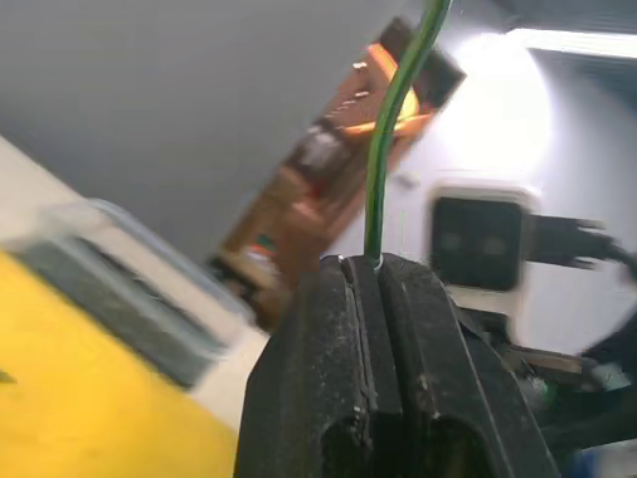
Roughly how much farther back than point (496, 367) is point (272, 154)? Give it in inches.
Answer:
about 28.9 in
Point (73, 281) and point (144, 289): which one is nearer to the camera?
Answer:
point (73, 281)
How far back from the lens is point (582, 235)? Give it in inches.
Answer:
about 8.0 in
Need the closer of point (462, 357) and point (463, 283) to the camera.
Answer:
point (462, 357)
